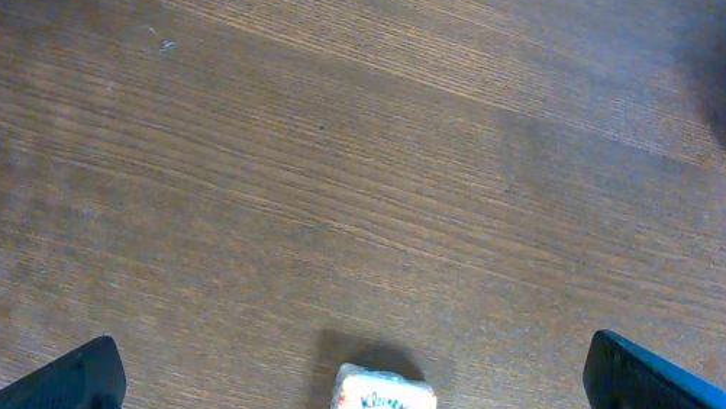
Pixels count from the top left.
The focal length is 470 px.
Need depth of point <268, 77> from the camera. approximately 28.4cm
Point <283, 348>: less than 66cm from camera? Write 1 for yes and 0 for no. 1
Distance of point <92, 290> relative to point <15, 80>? approximately 13.0cm
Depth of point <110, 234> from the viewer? approximately 26.1cm
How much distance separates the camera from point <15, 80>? approximately 26.5cm
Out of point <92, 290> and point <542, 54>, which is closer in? point <92, 290>
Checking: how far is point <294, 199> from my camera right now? approximately 27.7cm
